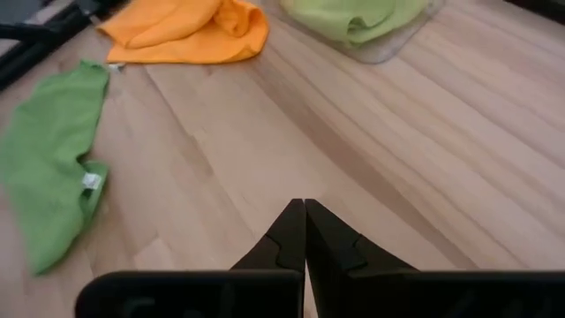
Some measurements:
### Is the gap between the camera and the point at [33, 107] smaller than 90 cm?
yes

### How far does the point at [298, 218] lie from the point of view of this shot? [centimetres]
8.8

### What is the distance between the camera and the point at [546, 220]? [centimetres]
24.0

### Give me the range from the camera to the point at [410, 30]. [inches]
14.0

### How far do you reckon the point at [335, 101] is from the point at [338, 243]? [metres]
0.292

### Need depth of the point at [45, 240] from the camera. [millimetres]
344

